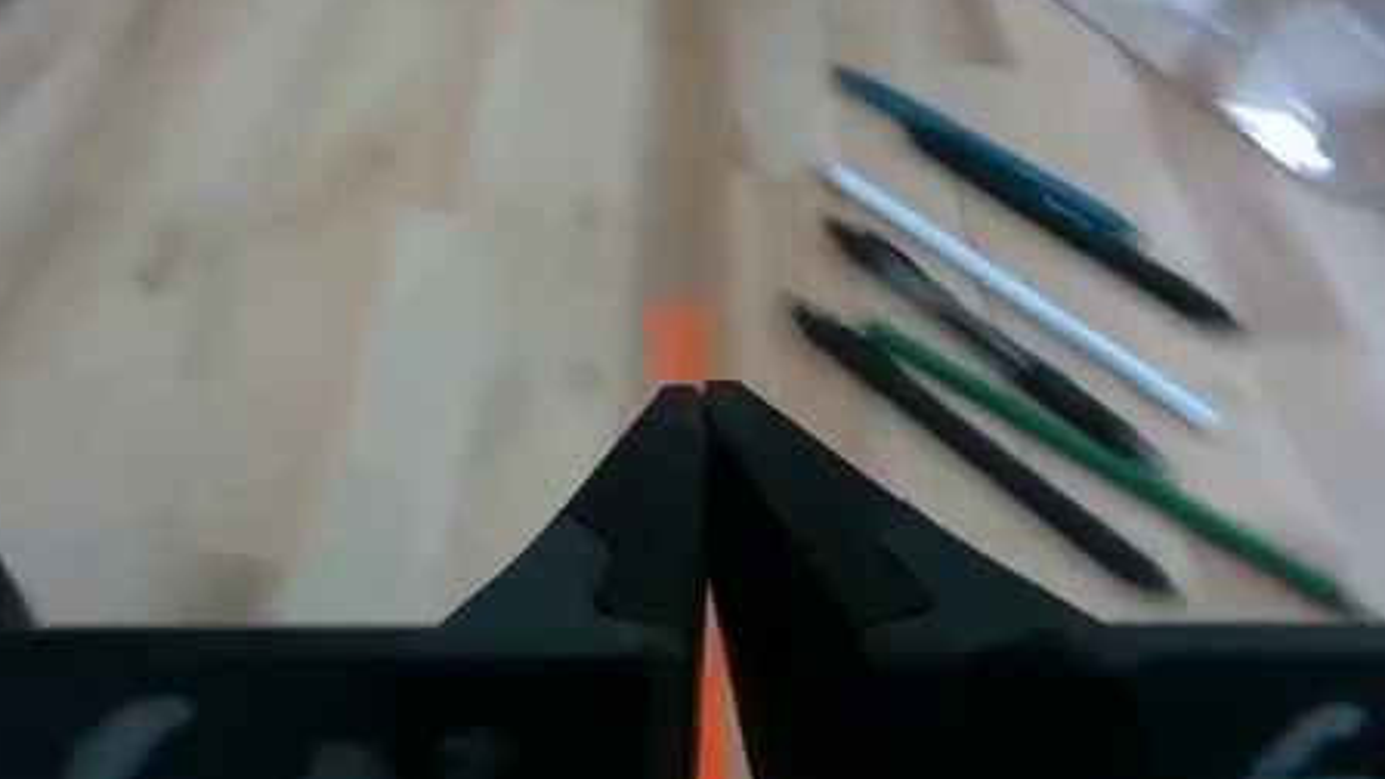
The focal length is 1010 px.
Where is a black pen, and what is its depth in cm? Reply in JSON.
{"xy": [830, 335], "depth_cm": 34.5}
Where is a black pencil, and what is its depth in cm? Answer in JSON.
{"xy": [975, 168], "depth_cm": 40.6}
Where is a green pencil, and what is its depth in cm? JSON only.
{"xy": [1037, 425], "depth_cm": 32.3}
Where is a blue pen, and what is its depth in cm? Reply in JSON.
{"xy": [879, 94], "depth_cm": 43.7}
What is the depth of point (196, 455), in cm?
31.6
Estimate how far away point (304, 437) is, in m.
0.321
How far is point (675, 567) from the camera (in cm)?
6.6
